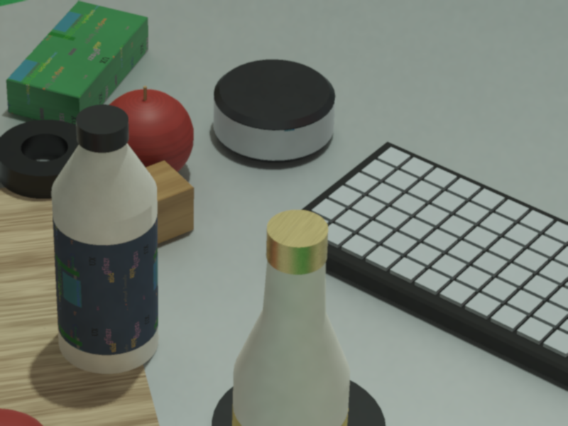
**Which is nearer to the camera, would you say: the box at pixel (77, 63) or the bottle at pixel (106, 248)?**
The bottle

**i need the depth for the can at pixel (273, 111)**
Approx. 1.46 m

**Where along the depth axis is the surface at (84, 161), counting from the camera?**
Approx. 1.22 m

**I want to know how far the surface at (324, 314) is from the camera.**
Approx. 1.06 m

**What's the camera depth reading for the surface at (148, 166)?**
Approx. 1.41 m

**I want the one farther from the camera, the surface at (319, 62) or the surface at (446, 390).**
The surface at (319, 62)

